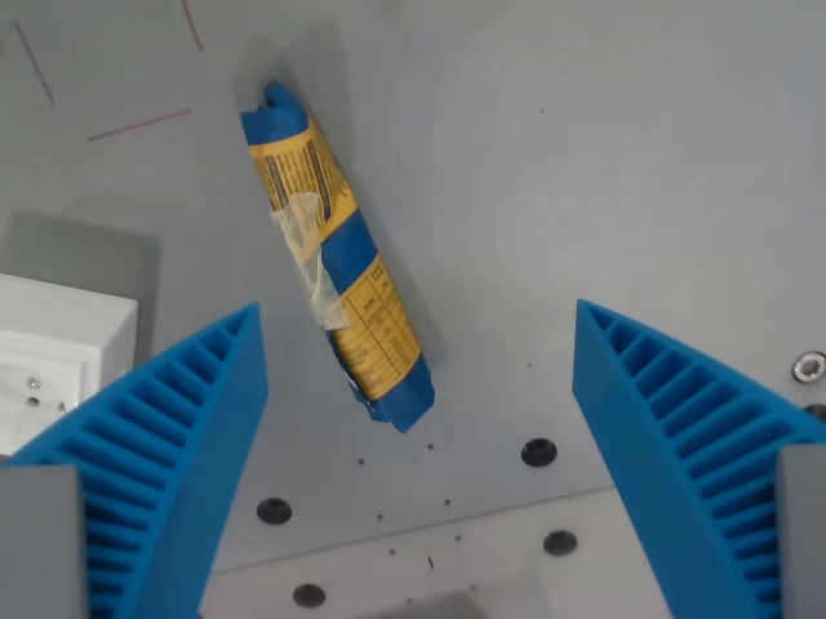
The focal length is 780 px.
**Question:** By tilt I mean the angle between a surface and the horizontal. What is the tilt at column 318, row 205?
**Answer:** about 49 degrees

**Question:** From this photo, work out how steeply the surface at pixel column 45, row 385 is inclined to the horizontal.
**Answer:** about 21 degrees

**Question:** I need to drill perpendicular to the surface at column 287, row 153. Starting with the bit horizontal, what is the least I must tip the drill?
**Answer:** about 88 degrees

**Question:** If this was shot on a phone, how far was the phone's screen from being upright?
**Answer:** about 65 degrees

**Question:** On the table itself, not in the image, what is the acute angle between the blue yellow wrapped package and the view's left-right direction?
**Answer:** about 70 degrees

